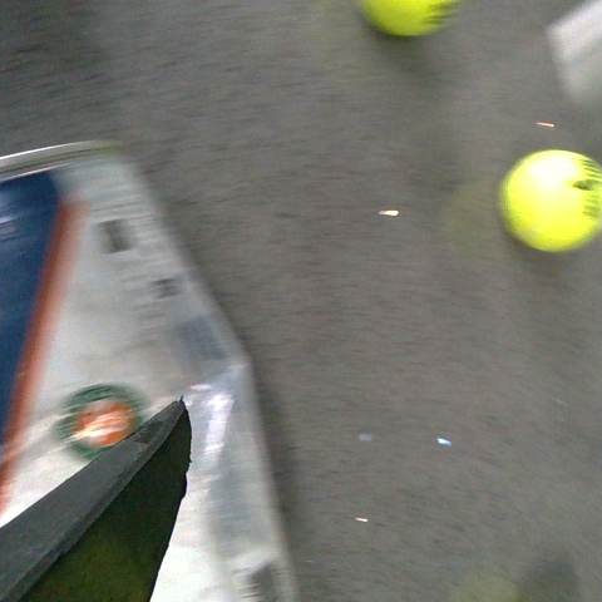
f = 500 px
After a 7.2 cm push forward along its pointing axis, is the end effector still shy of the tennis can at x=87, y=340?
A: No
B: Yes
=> B
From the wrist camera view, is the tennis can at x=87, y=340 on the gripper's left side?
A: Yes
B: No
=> A
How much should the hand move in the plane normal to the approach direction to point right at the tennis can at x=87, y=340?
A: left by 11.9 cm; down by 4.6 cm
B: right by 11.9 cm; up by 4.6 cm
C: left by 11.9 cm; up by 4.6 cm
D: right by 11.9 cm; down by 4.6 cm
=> A
